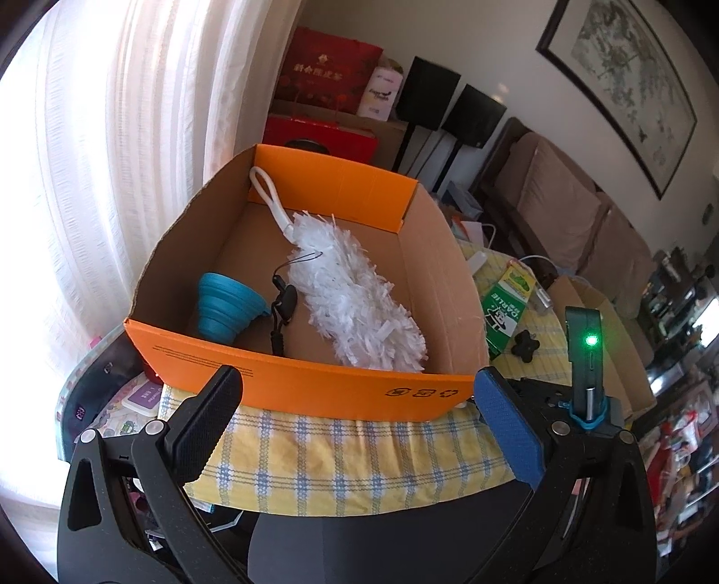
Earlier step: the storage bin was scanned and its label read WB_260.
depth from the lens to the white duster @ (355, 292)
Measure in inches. 9.0 inches
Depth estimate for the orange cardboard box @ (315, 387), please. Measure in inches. 6.2 inches
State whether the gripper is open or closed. The gripper is open.
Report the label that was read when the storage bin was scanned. The storage bin's label read WB_260.
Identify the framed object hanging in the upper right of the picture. It is a framed picture on the wall.
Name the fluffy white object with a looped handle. A duster
